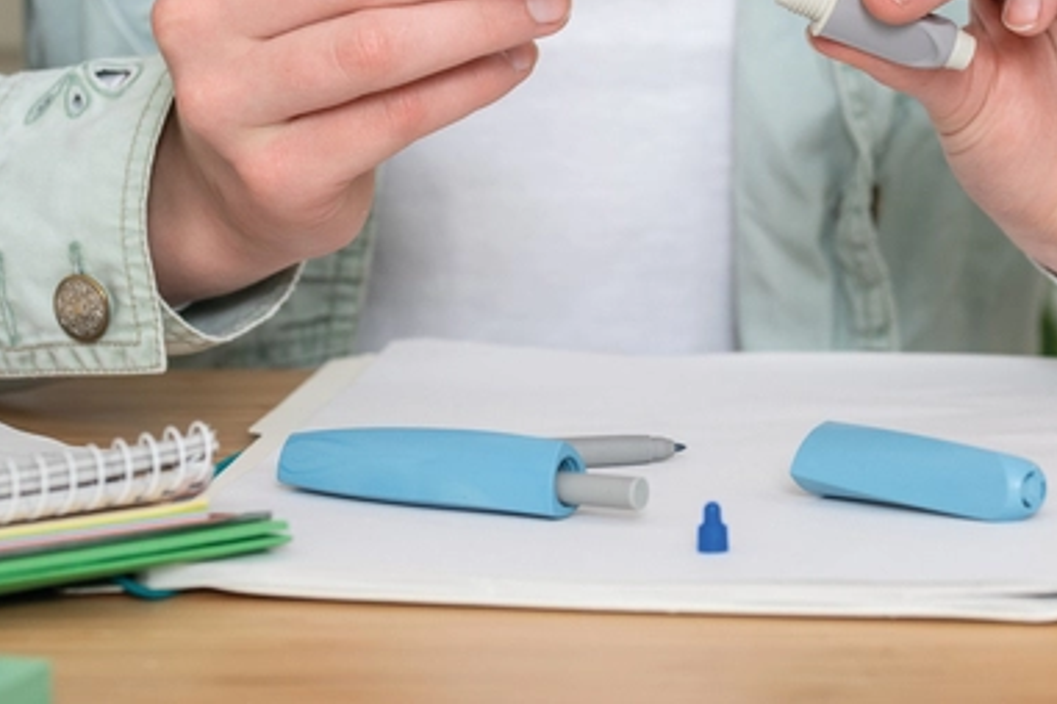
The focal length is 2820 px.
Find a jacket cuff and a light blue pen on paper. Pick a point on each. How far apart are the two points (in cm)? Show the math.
Jacket cuff: at (70, 234), depth: about 78.8 cm
Light blue pen on paper: at (453, 472), depth: about 67.5 cm
Difference in the image plane: about 12.6 cm
Depth difference = 78.8 - 67.5 = 11.3 cm
Total distance = sqrt(difference in the image plane^2 + depth difference^2) = sqrt(12.6^2 + 11.3^2) = 16.9 cm
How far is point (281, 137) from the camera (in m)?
0.734
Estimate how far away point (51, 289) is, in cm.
79.1
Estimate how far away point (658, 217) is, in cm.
98.9
